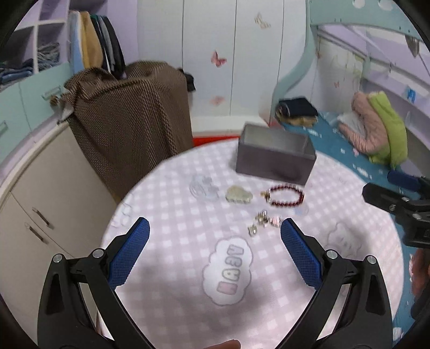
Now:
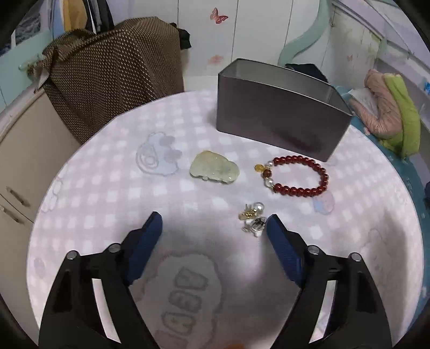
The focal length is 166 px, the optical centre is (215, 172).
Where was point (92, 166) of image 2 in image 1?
[157, 196]
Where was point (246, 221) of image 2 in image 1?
[259, 220]
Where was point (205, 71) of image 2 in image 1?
[207, 112]
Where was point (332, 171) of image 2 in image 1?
[307, 191]
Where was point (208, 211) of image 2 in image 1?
[239, 216]
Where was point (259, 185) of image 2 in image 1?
[264, 202]
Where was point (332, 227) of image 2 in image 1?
[307, 222]
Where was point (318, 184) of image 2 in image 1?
[298, 200]
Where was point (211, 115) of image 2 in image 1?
[231, 162]
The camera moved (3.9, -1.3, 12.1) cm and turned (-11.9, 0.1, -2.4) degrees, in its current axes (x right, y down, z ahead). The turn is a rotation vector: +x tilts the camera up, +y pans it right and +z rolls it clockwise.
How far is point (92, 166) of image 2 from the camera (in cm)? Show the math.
Match in image 1: (157, 196)
Lens distortion: too large to triangulate
Depth by eye ≈ 15.0 cm
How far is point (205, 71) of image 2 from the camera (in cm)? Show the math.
Match in image 1: (207, 112)
Lens distortion: too large to triangulate
Depth by eye ≈ 109.0 cm
